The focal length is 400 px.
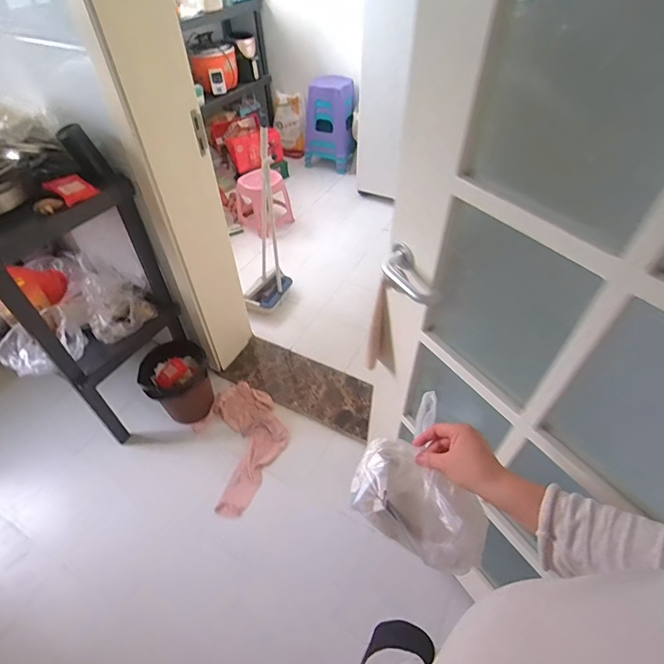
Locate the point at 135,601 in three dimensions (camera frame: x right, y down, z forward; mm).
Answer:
(-649, 888, 1304)

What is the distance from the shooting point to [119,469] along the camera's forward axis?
1.554 m

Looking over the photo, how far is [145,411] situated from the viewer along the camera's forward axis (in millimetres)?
1621

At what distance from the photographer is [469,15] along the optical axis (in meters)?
0.474

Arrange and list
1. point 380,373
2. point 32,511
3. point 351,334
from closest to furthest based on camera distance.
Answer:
point 380,373 < point 32,511 < point 351,334

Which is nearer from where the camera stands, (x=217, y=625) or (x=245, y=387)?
(x=217, y=625)

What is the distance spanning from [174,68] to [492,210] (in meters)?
1.061

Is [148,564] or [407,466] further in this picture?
[148,564]

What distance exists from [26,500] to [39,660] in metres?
0.515

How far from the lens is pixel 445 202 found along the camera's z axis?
639mm

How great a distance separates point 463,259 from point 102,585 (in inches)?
60.62

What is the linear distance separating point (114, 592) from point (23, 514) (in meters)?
0.455

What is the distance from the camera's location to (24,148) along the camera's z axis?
44.06 inches

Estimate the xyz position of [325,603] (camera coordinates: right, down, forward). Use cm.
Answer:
(-2.2, 87.1, 126.7)

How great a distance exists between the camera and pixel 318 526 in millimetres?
1432

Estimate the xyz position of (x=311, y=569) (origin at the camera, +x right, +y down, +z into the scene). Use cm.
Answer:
(-7.1, 80.5, 133.9)

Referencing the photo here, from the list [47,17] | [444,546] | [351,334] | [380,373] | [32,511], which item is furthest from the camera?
[351,334]

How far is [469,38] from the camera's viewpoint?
48.6 cm

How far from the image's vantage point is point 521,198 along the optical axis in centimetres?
54.0

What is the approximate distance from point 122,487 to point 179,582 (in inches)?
16.68

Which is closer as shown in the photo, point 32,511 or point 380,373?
point 380,373

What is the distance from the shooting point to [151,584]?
133.5 centimetres

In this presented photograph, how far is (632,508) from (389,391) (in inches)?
24.31
